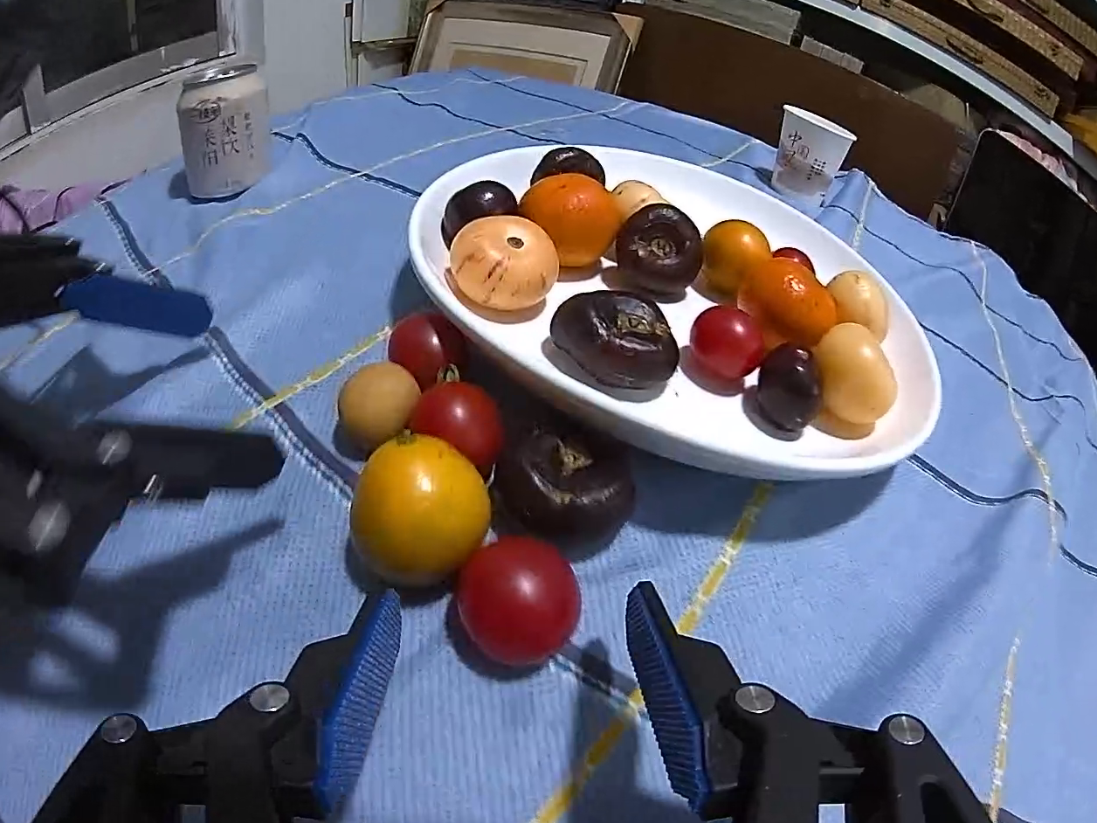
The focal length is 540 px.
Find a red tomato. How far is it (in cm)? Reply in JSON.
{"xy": [519, 595], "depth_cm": 12.2}
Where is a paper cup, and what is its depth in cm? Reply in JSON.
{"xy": [815, 145], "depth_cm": 35.8}
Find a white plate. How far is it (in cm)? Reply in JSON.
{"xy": [708, 445], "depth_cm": 14.0}
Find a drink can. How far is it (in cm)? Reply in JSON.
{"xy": [223, 106], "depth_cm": 24.9}
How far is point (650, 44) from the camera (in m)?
1.018
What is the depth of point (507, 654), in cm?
12.2
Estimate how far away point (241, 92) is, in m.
0.252
